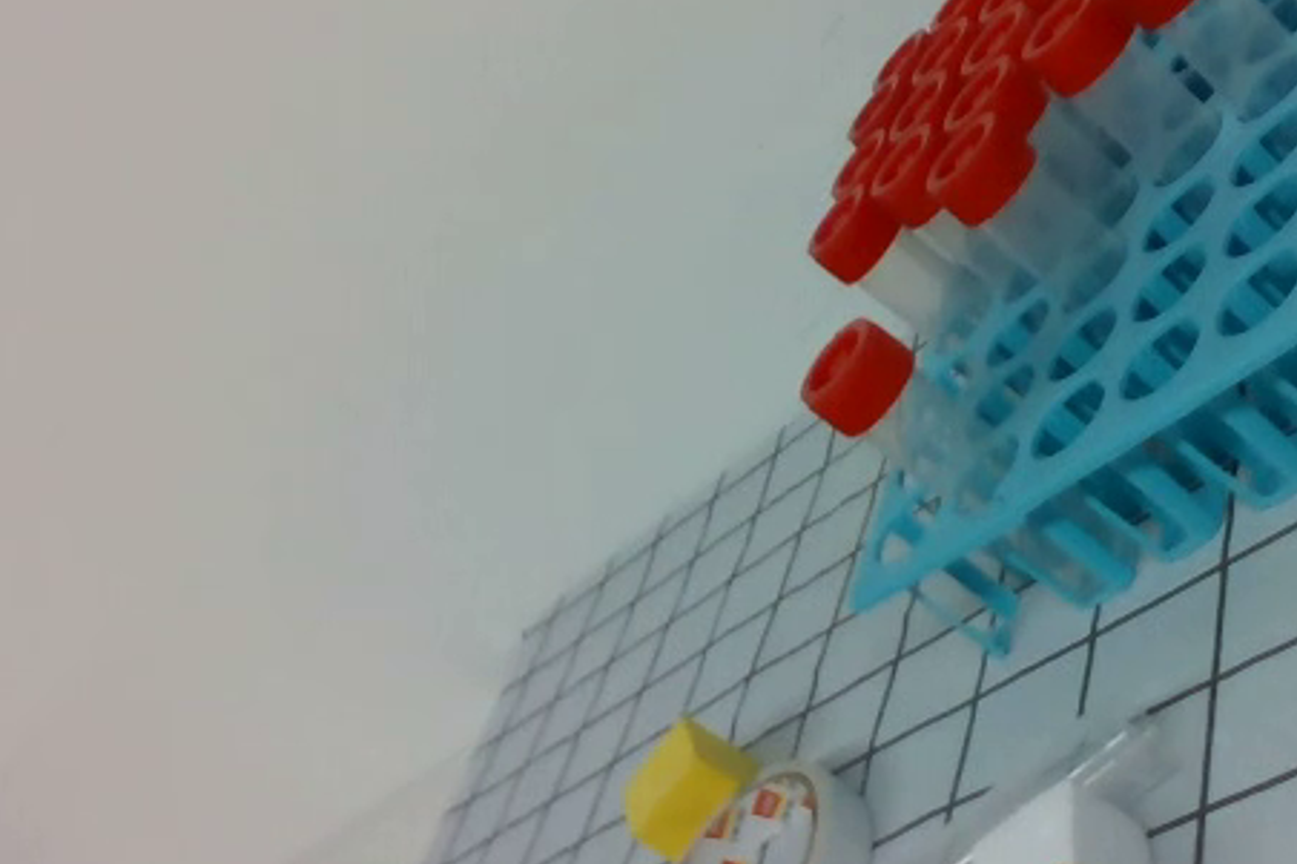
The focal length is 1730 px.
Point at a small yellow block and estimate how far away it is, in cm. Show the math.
Position in the image: (692, 773)
Endpoints: (636, 837), (721, 741)
Apparent size = √((721 - 636)² + (837 - 741)²) = 128 px
True size ≈ 4.2 cm
Depth = focal length × true size / apparent size = 1730 × 4.2 / 128 = 56.8 cm
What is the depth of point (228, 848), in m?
1.174
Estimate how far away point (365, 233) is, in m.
0.786
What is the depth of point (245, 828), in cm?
115.3
